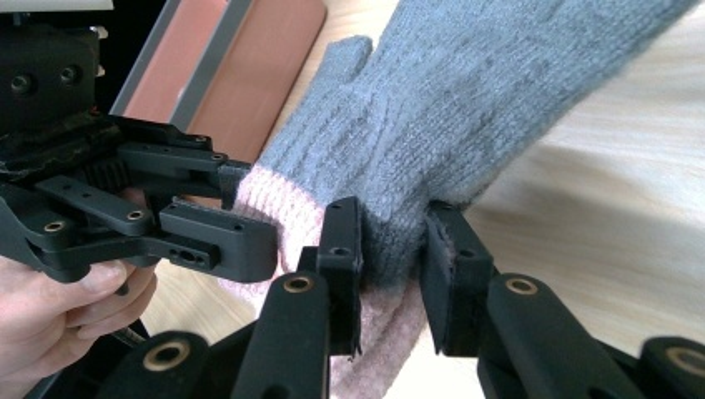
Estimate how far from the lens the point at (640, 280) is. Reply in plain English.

Along the camera's viewing axis, the point at (640, 280) is 5.6 inches out.

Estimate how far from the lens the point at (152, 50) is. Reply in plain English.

Along the camera's viewing axis, the point at (152, 50) is 16.4 inches out.

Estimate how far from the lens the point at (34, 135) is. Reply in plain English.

Along the camera's viewing axis, the point at (34, 135) is 5.6 inches out.

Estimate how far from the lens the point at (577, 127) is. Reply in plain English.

Along the camera's viewing axis, the point at (577, 127) is 6.9 inches out.

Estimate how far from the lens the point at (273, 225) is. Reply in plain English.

Along the camera's viewing axis, the point at (273, 225) is 4.5 inches out.

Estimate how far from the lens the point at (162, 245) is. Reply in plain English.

Along the camera's viewing axis, the point at (162, 245) is 4.8 inches out.

